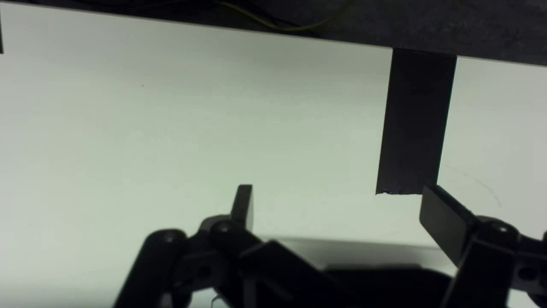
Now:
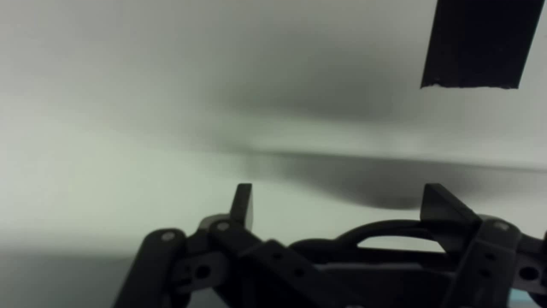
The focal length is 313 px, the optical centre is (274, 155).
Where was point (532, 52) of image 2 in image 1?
[441, 174]
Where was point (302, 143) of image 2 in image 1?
[298, 231]
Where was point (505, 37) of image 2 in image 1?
[424, 165]
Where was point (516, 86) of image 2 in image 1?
hidden
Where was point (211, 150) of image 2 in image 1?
hidden
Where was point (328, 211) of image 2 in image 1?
hidden
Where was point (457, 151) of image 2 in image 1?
[403, 236]
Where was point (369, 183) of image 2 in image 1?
[345, 259]
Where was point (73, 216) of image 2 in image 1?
hidden
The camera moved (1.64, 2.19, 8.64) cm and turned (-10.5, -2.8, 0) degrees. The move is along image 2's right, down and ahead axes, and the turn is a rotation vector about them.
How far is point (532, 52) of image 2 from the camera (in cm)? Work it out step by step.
Match in image 1: (441, 174)
Lens distortion: small
Without the rotation = (441, 174) rotated by (10.5, 2.8, 0) degrees = (462, 116)
Parallax in x = 462 - 532 = -70 px
Pixels from centre = 462 - 274 = 188 px
Depth = (focal length * move right - pixels from centre * move ahead) / parallax = (313 * 1.64 - 188 * 8.64) / (-70) = (513.32 - 1624.32) / (-70) = -1111 / (-70) = 15.9 cm
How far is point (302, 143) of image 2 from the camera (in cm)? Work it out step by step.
Match in image 1: (298, 231)
Lens distortion: small
Without the rotation = (298, 231) rotated by (10.5, 2.8, 0) degrees = (313, 172)
Parallax in y = 172 - 143 = 29 px
Pixels from centre = 172 - 155 = 17 px
Depth = (focal length * move down - pixels from centre * move ahead) / parallax = (313 * 2.19 - 17 * 8.64) / 29 = (685.47 - 146.88) / 29 = 538.59 / 29 = 18.6 cm
